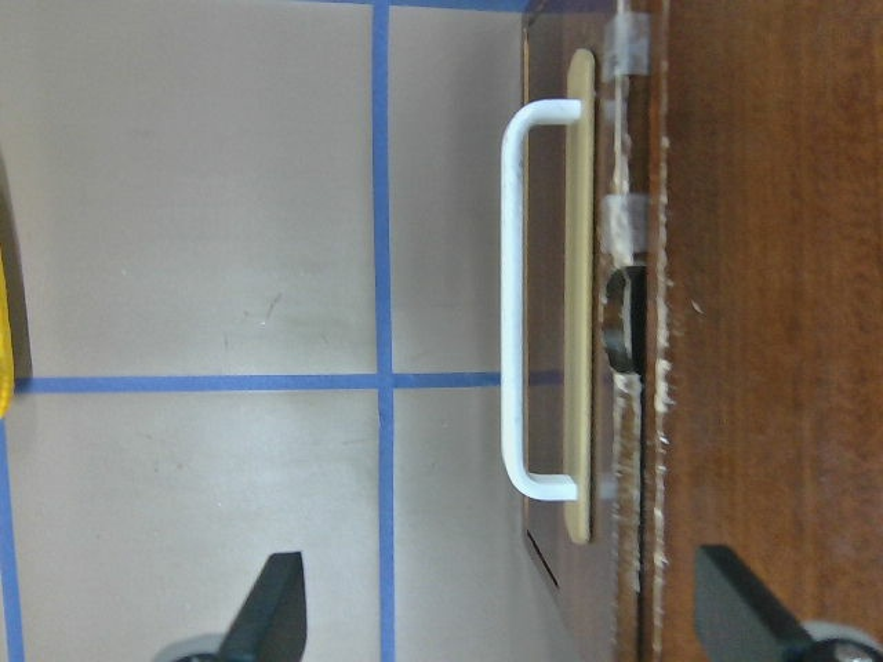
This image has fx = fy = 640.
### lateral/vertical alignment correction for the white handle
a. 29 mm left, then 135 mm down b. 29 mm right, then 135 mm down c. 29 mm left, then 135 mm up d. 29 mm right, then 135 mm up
d. 29 mm right, then 135 mm up

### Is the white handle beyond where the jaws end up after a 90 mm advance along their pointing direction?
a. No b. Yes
b. Yes

